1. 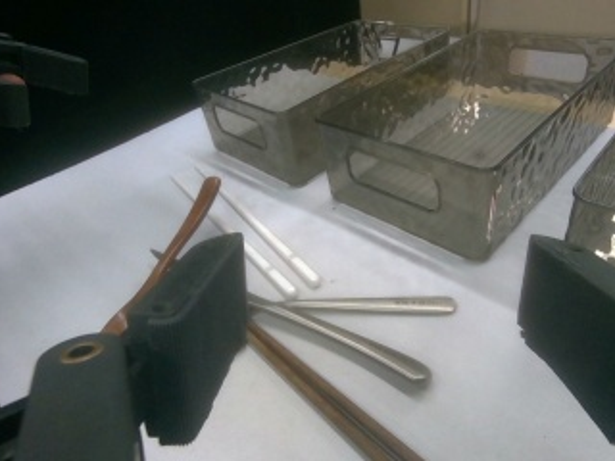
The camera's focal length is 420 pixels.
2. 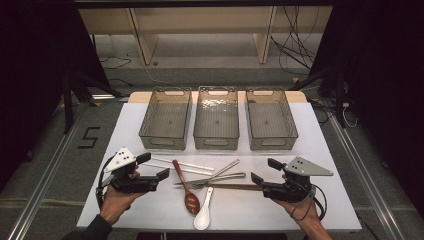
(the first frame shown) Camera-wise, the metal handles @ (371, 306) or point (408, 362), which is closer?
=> Point (408, 362) is closer to the camera.
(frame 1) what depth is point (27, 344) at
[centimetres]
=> Point (27, 344) sits about 30.8 cm away.
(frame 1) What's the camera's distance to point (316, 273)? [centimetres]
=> Somewhere near 30.2 cm.
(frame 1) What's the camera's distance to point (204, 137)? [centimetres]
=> It's about 52.6 cm away.
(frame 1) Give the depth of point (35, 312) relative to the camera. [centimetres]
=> That's 33.2 cm.
